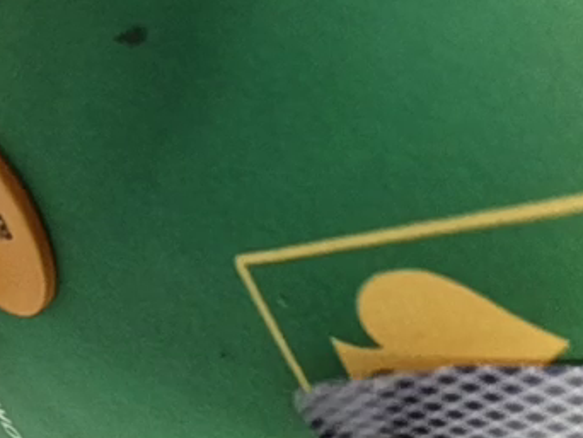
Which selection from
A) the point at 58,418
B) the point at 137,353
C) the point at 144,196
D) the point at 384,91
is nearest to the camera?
the point at 384,91

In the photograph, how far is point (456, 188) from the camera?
0.214ft

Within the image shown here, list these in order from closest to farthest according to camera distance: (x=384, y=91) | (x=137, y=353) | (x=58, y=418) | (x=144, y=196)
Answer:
(x=384, y=91), (x=144, y=196), (x=137, y=353), (x=58, y=418)

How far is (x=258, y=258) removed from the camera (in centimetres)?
8.5

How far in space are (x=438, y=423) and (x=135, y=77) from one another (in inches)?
2.75

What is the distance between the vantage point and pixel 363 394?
0.089 metres

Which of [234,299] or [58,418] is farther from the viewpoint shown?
[58,418]

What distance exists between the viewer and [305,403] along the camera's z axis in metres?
0.097

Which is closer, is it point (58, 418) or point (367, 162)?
point (367, 162)

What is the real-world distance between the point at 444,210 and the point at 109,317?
0.251 ft

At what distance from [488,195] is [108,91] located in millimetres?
57

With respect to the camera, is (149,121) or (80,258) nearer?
(149,121)

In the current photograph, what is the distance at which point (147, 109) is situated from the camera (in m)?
0.081

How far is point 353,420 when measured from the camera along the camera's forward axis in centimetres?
9.3

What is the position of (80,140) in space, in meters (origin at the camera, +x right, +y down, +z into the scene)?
(-0.036, -0.013, 0.092)

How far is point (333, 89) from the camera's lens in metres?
0.066

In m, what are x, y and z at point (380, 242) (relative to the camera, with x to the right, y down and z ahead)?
(0.012, 0.003, 0.074)

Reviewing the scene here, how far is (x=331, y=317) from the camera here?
0.085m

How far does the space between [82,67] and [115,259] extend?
0.121ft

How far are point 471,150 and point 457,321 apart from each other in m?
0.025

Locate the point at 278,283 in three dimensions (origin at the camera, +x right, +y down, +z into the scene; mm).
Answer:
(-2, 10, 86)

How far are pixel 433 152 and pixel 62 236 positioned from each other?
3.03 inches

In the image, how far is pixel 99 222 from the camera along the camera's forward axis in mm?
100
